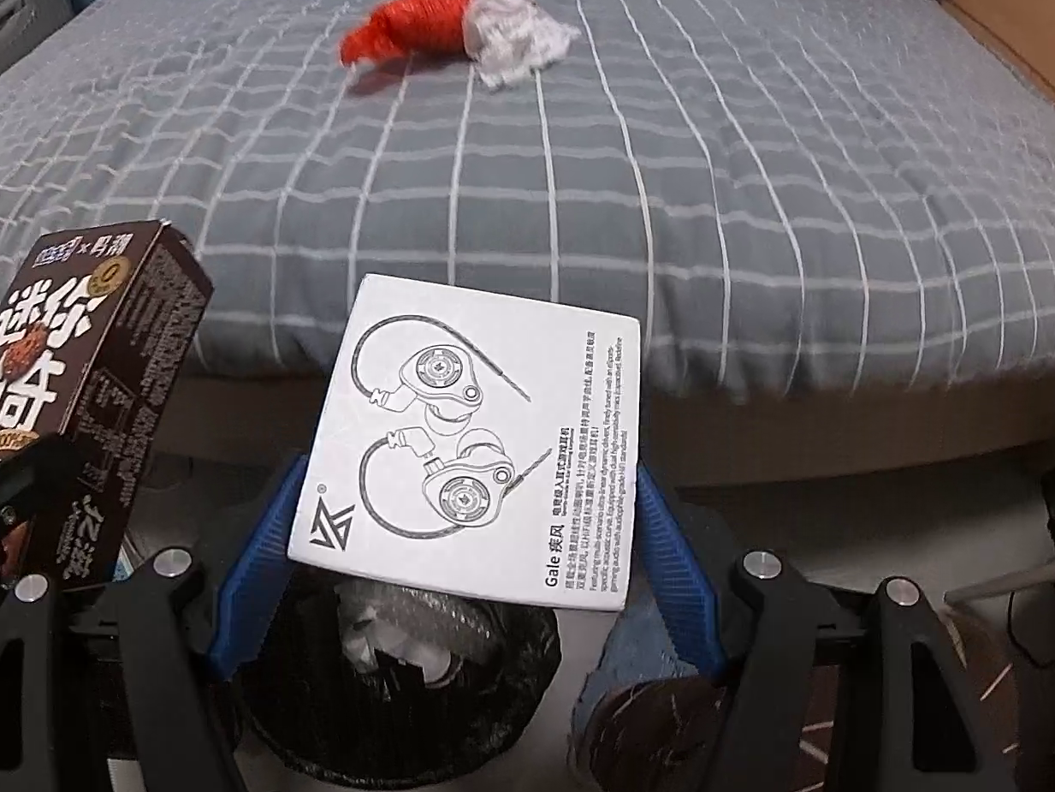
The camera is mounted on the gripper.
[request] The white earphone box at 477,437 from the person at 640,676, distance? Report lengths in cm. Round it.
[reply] 57
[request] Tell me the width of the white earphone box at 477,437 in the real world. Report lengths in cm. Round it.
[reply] 7
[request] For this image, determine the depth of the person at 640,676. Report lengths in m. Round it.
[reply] 0.48
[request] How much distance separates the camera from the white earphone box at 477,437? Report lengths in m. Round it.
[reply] 0.11
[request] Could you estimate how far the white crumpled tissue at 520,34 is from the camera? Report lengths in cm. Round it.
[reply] 35
